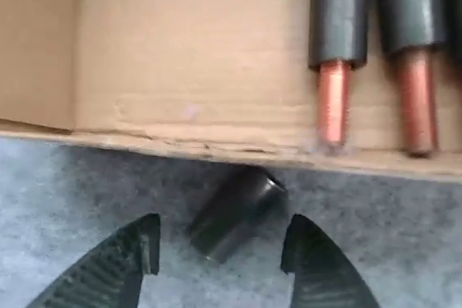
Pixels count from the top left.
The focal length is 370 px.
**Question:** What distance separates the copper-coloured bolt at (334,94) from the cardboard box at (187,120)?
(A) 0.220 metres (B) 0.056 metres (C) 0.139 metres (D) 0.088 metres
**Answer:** (B)

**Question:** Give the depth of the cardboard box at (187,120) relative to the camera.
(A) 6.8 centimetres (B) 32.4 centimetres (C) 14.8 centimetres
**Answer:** (C)

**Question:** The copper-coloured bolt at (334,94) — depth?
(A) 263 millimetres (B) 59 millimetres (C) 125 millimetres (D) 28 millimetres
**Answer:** (C)

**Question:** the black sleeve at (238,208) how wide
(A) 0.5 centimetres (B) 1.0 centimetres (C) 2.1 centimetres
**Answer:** (C)

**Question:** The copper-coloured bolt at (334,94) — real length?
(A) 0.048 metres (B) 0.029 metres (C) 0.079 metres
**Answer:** (B)

